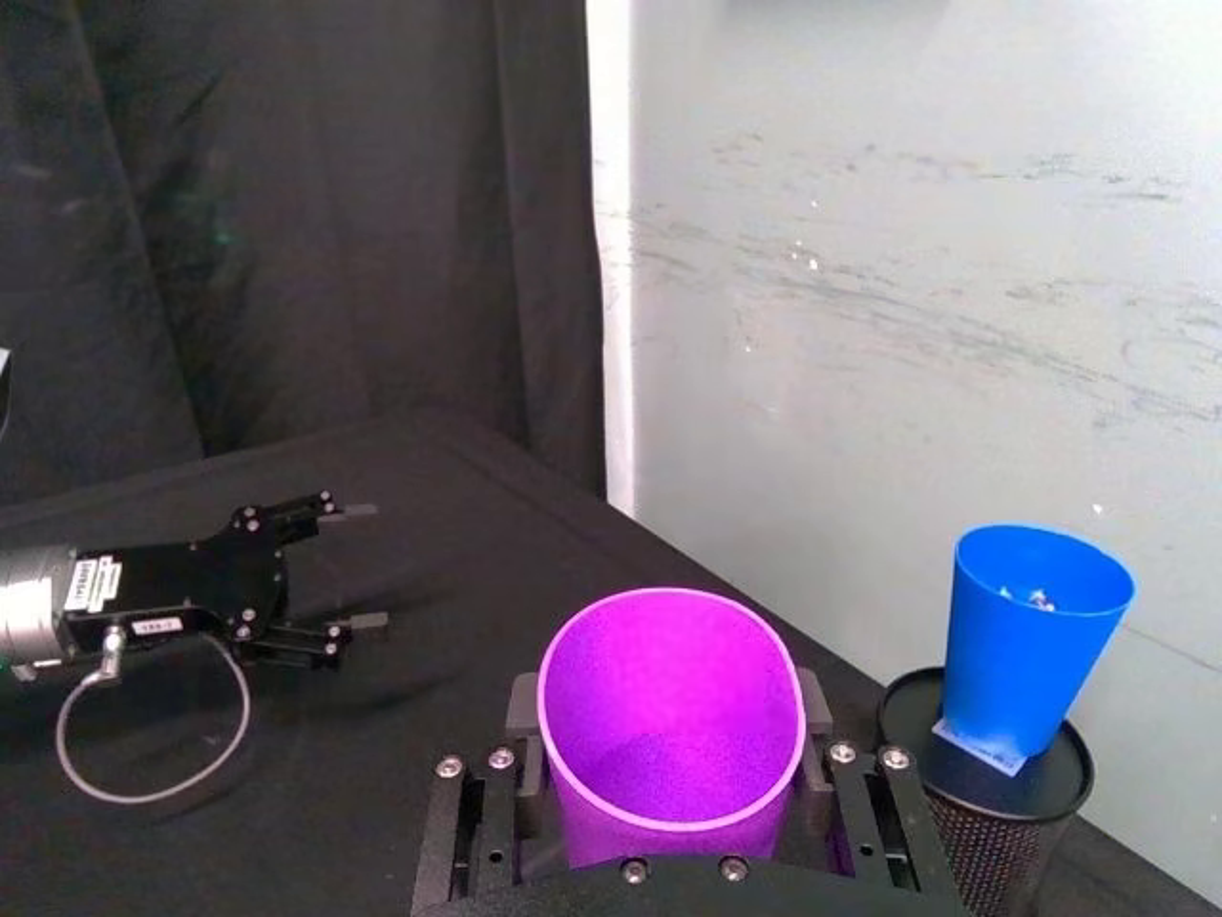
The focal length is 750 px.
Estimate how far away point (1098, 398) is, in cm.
57.7
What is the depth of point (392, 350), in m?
0.880
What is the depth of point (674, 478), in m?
1.090
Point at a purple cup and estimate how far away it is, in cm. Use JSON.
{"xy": [673, 721], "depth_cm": 17.3}
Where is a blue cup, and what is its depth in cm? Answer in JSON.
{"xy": [1033, 621], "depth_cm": 27.3}
